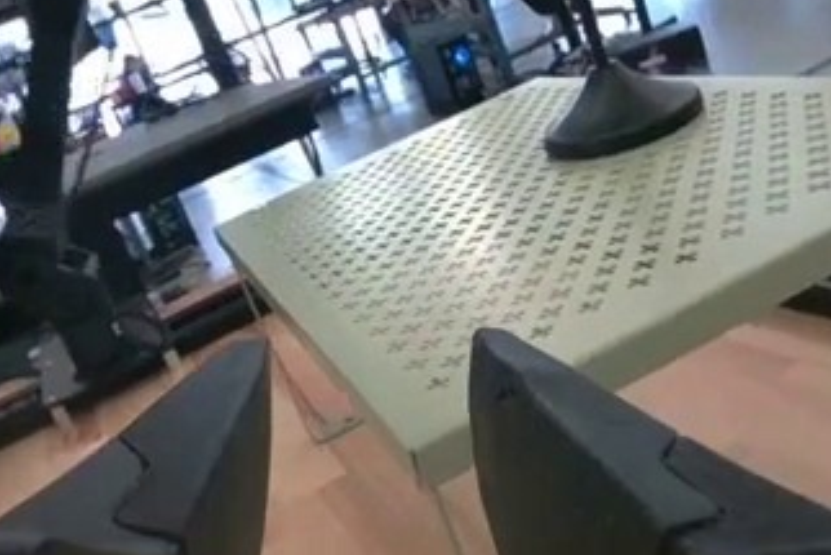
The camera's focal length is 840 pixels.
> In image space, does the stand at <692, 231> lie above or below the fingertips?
Above.
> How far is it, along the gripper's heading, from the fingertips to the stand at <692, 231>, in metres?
0.142 m.
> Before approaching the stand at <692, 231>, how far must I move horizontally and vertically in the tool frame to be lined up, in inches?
4.4 in to the right, 1.4 in down.
